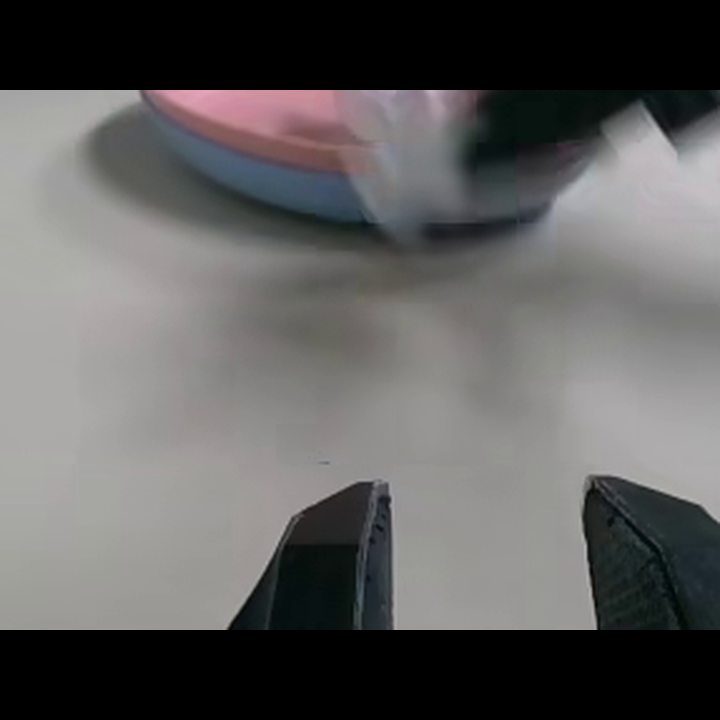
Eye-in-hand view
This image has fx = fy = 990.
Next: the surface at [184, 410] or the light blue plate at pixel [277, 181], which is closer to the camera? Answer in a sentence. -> It's the surface at [184, 410].
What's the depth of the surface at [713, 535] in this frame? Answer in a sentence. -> It's about 78 millimeters away.
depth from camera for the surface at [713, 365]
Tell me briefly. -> Around 307 millimeters.
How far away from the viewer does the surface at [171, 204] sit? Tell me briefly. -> 373 millimeters, roughly.
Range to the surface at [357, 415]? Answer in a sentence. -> It's 267 millimeters away.
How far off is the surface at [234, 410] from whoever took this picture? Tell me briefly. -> Estimated at 265 millimeters.
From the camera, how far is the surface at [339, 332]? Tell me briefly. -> 305 millimeters or so.
